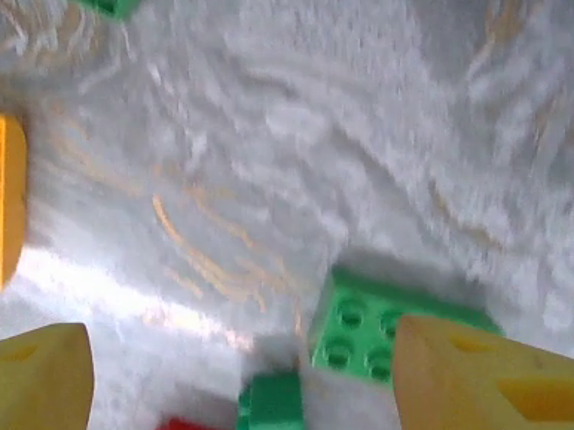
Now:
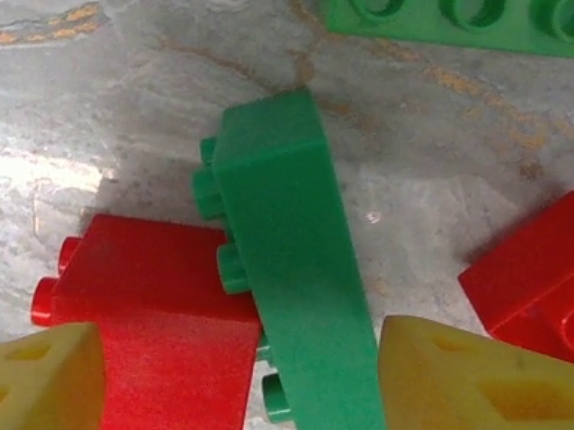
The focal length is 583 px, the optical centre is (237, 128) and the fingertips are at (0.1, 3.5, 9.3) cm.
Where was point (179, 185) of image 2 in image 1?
[220, 410]
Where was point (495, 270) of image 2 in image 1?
out of view
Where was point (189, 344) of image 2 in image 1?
out of view
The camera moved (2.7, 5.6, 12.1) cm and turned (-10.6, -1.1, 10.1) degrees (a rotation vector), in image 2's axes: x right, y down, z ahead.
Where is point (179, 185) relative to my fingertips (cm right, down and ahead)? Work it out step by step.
Match in image 1: (220, 410)
Lens distortion: small
Corrected for the turn = (220, 410) rotated by (10.6, 1.1, -10.1) degrees = (269, 285)
Disparity in y = 285 - 185 = 100 px
Pixels from centre = 285 - 128 = 157 px
Depth = (focal length · move down - pixels from centre · move ahead) / disparity = (583 · 5.6 - 157 · 12.1) / 100 = (3264.8 - 1899.7) / 100 = 1365.1 / 100 = 13.7 cm
Right of the camera = (x - centre x) · depth / focal length = (179 - 237) · 13.7 / 583 = -1.4 cm
Down from the camera = (y - centre y) · depth / focal length = (185 - 128) · 13.7 / 583 = 1.3 cm
From the fingertips = (right, down, depth) - fingertips = (-1.4, 1.3, 13.7) - (0.1, 3.5, 9.3) = (-1.5, -2.2, 4.4) cm
If I closed now, would that point be between the fingertips? no
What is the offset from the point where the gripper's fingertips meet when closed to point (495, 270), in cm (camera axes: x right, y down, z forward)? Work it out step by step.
Match in image 1: out of view, so can't triangulate
Depth ≈ 12.4 cm
Right of the camera = (x - centre x) · depth / focal length = (495 - 237) · 12.4 / 583 = 5.5 cm
Down from the camera = (y - centre y) · depth / focal length = (270 - 128) · 12.4 / 583 = 3.0 cm
From the fingertips = (right, down, depth) - fingertips = (5.5, 3.0, 12.4) - (0.1, 3.5, 9.3) = (5.4, -0.5, 3.1) cm
If I closed now, would that point be between the fingertips? no
